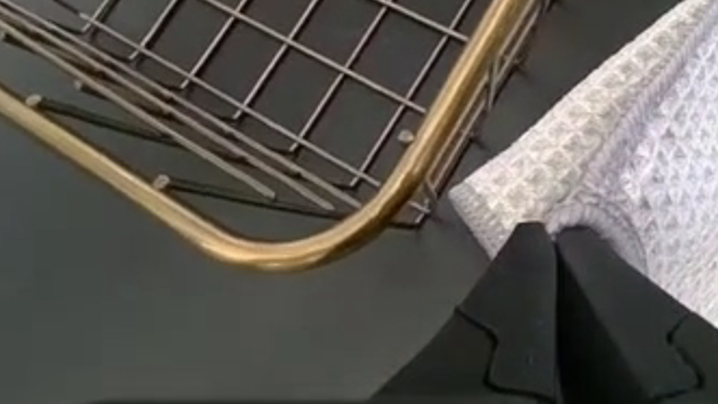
Relative to the spot at pixel [483, 342], the spot at pixel [569, 396] is further back by 2.0 centimetres.
The distance from the spot at pixel [636, 368] to the spot at pixel [569, 396] is 2.8 centimetres.
The spot at pixel [37, 210] is at a depth of 27.0 centimetres.
The z-distance from the camera to the spot at pixel [247, 372] is 23.1 centimetres.
